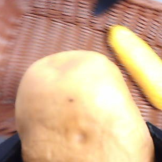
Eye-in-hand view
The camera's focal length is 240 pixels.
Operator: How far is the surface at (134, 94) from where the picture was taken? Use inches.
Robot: 14.6 in
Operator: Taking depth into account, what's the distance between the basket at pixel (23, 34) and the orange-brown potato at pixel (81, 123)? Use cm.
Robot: 30.4 cm
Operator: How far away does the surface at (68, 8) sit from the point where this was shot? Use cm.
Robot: 34.7 cm
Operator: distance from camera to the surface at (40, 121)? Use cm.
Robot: 8.9 cm
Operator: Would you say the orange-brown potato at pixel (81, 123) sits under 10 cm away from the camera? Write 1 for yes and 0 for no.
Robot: 1
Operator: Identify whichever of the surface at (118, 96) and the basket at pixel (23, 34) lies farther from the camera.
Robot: the basket at pixel (23, 34)
